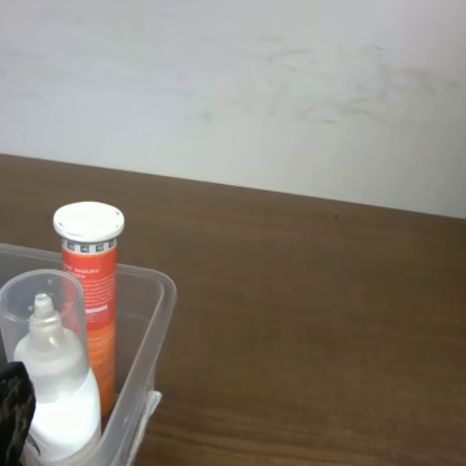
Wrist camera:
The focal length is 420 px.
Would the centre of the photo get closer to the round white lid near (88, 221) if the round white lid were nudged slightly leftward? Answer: no
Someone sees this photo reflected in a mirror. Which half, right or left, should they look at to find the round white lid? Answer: right
